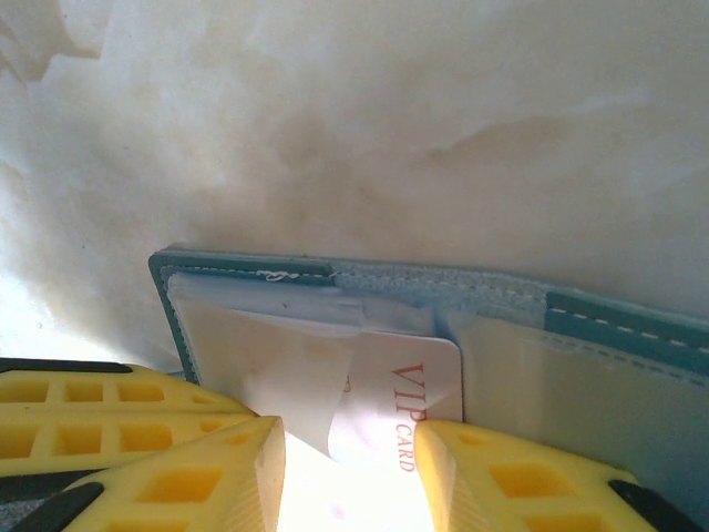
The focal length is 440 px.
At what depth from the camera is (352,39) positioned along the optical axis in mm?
69

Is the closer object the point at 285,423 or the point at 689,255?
the point at 689,255

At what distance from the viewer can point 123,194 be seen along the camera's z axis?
11.5 cm

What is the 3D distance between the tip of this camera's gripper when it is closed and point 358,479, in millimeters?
24

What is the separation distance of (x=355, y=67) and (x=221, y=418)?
0.270 ft

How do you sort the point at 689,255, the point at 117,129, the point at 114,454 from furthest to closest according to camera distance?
the point at 117,129 > the point at 114,454 > the point at 689,255

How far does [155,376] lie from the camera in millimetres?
115

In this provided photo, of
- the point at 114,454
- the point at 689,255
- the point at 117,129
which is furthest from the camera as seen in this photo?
the point at 117,129

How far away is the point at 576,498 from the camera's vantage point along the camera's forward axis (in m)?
0.060

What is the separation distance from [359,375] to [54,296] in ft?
0.445

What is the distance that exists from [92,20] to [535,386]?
0.386 ft

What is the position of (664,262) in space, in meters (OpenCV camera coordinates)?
(0.045, -0.001, 0.062)

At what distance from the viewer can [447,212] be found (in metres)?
0.075

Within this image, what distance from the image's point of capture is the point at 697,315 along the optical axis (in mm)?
63

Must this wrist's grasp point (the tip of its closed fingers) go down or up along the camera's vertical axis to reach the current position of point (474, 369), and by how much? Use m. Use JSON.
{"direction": "up", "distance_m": 0.017}

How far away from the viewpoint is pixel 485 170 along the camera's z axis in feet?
0.225

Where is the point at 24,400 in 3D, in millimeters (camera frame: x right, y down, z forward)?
(-74, 29, 96)

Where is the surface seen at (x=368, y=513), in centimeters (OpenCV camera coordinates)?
(0.4, 6.5, 11.6)

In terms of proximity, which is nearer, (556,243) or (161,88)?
(556,243)

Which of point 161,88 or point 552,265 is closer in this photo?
point 552,265

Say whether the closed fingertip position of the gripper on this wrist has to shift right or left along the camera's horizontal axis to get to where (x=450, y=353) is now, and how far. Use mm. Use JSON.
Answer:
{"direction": "right", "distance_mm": 17}

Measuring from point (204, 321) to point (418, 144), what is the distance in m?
0.070

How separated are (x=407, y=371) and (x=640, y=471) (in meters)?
0.043

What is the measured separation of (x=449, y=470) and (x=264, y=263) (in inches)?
2.22

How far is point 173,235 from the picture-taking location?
113mm

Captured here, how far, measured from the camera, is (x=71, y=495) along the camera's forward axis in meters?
0.060

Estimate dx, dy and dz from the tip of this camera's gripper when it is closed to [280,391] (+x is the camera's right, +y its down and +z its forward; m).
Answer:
(-0.019, -0.006, 0.013)
